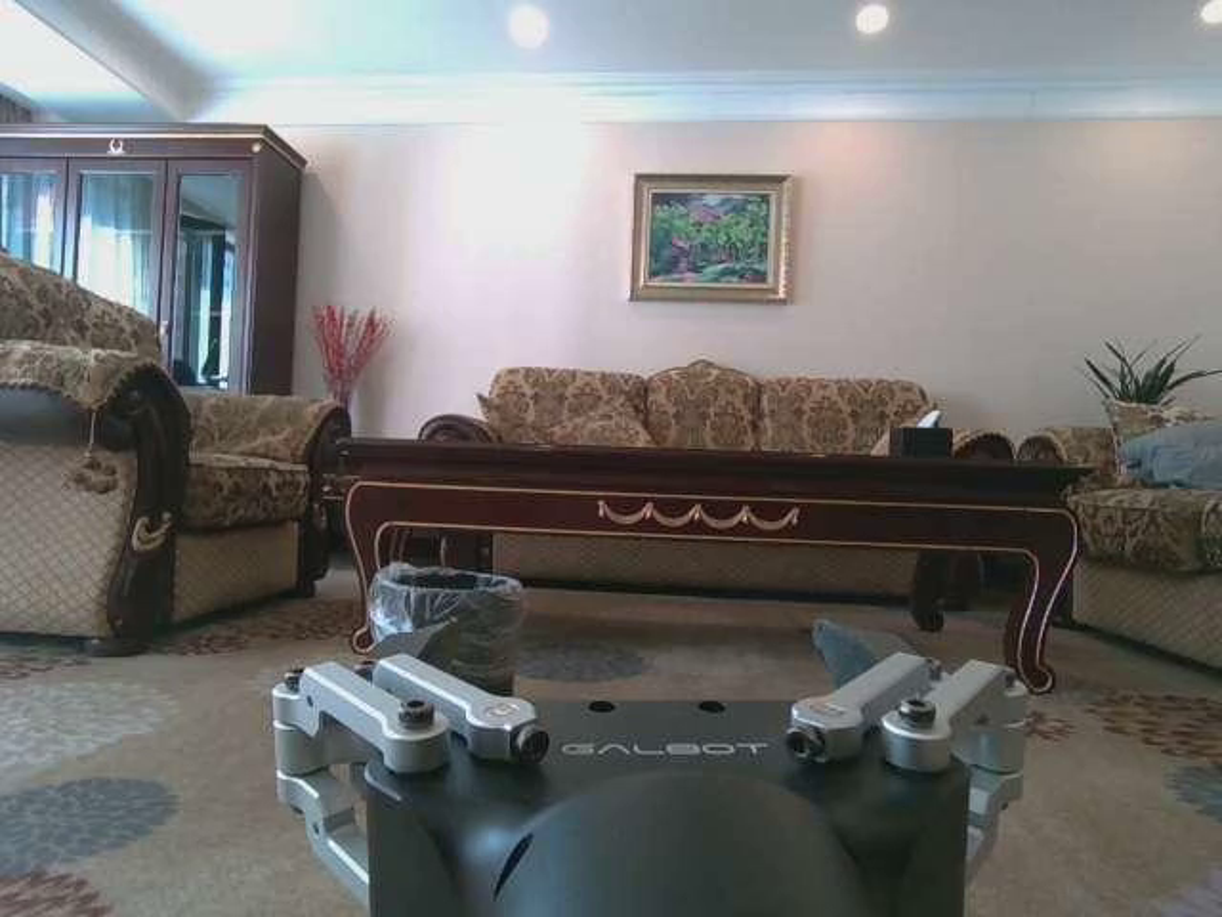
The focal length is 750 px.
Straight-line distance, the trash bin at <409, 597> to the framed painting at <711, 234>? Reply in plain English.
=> Straight-line distance, the trash bin at <409, 597> to the framed painting at <711, 234>: 3.14 m.
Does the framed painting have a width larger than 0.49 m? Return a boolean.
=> True
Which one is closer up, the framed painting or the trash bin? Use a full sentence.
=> The nearer to the camera, of the framed painting and the trash bin, is the trash bin.
